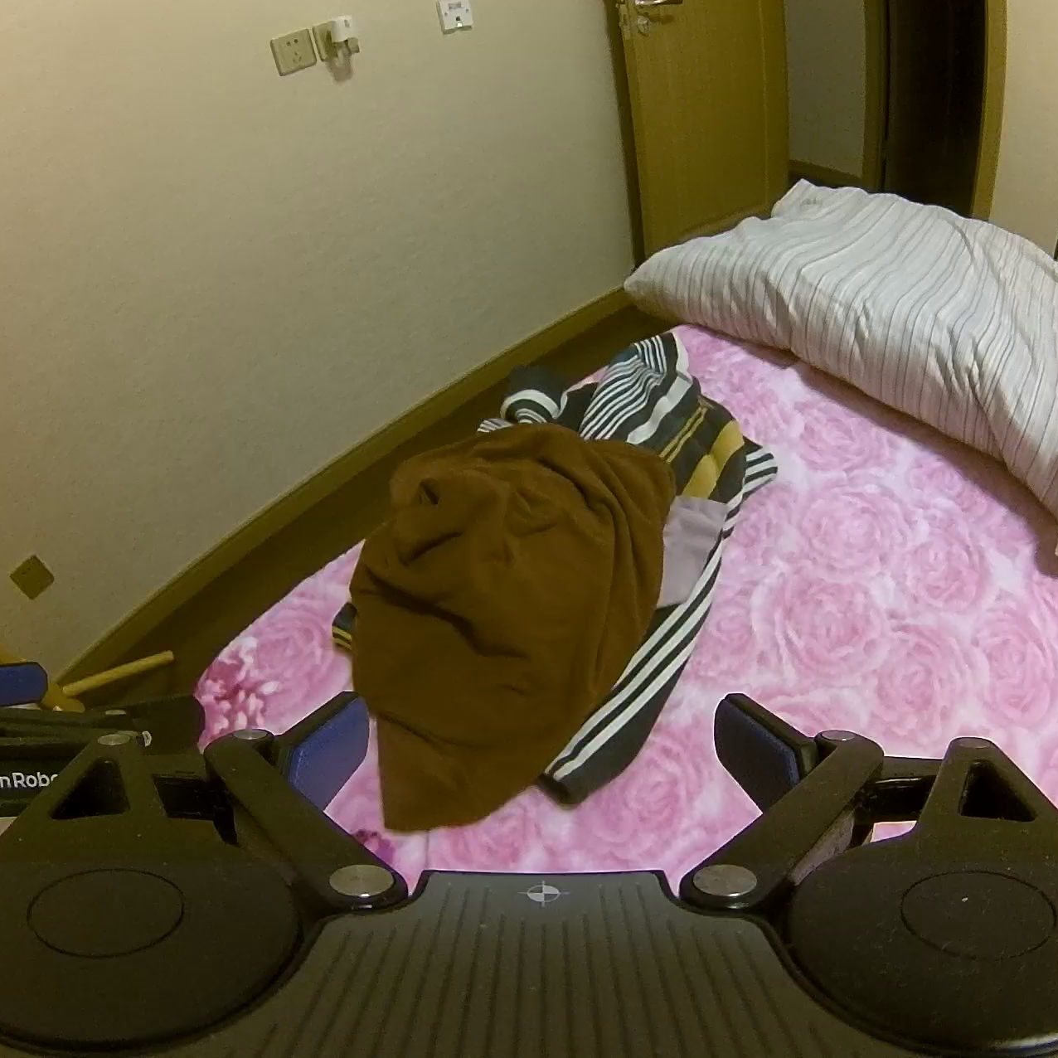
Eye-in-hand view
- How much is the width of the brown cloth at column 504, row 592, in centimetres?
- It measures about 24.4 centimetres.
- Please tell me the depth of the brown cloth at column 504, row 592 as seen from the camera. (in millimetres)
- It's roughly 480 millimetres from the lens.
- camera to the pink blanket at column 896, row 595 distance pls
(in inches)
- Depth: 19.8 inches.
